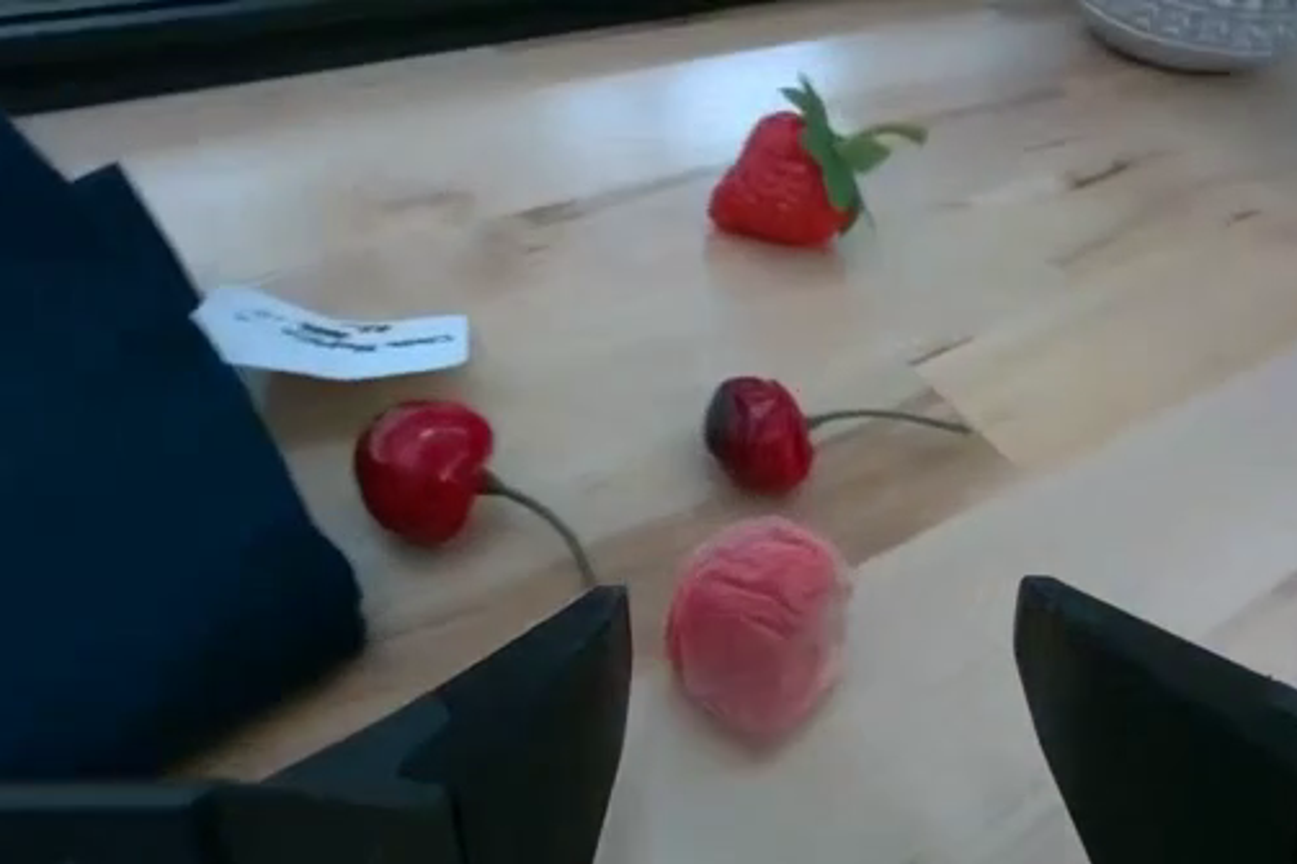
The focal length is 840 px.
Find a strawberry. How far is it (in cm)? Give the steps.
Position in the image: (790, 192)
Opposite edges: (754, 126), (862, 211)
Apparent size = √((862 - 754)² + (211 - 126)²) = 137 px
Real size ≈ 3.3 cm
Distance from the camera = focal length × real size / apparent size = 840 × 3.3 / 137 = 20.2 cm
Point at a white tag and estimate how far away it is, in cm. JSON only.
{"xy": [266, 333], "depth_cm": 15.8}
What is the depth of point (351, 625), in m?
0.13
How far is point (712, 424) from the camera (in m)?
0.16
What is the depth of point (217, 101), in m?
0.24
